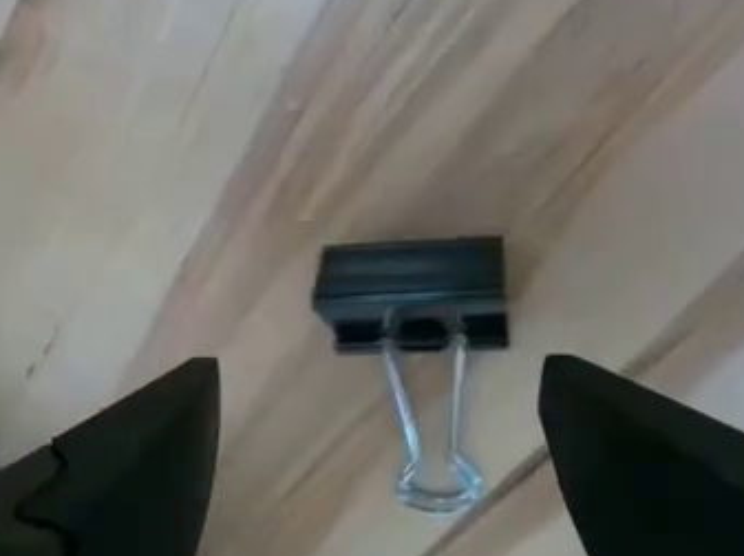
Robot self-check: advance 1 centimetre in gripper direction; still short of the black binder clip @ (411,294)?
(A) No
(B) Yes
B
